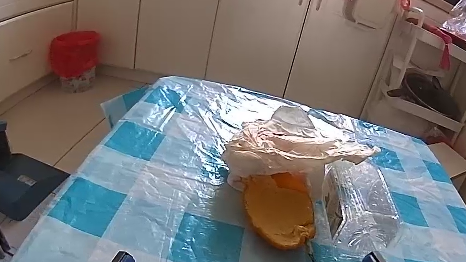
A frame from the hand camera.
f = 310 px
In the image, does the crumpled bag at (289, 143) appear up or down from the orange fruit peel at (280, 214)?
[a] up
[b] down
[a]

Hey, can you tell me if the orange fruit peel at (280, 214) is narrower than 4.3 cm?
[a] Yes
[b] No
[b]

